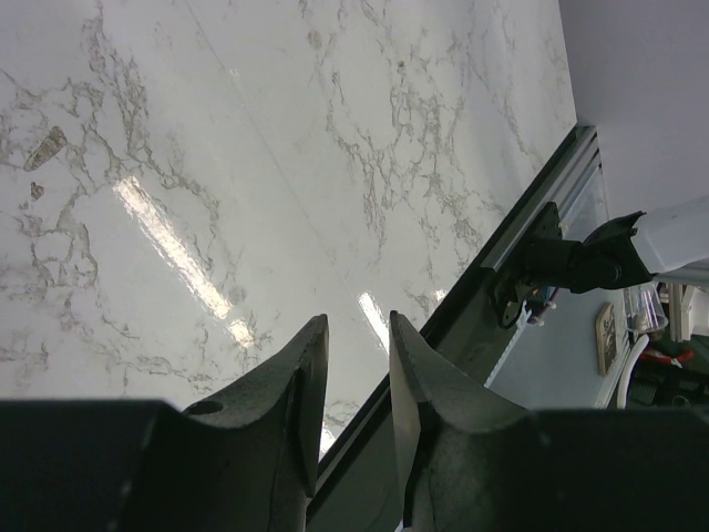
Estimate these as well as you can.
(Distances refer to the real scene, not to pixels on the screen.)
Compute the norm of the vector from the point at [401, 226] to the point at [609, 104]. 0.508 metres
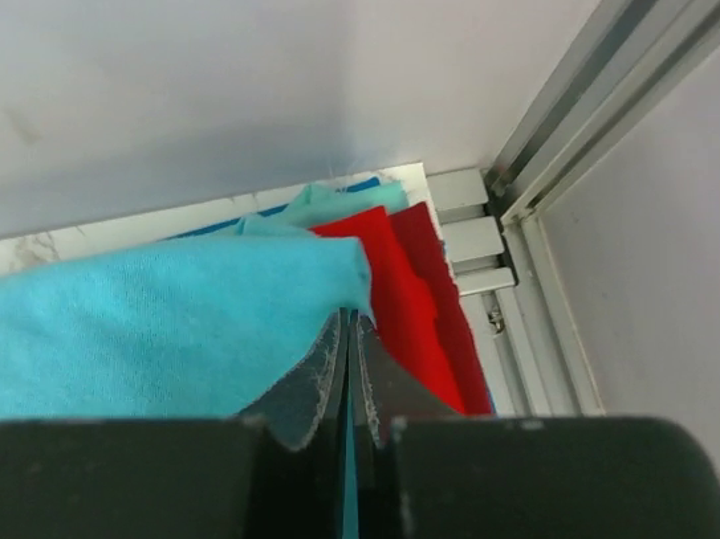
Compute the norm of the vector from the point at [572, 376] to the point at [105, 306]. 0.237 metres
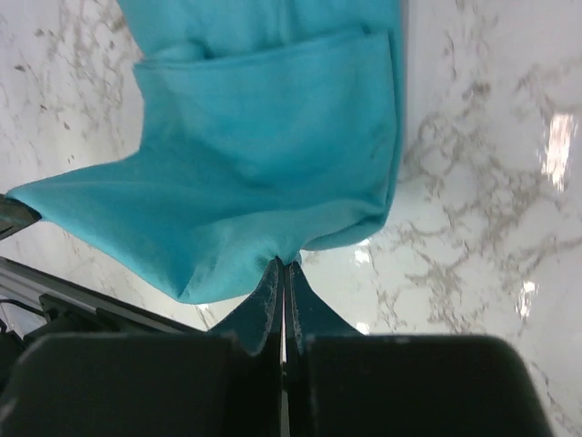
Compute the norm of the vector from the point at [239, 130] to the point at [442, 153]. 0.128 metres
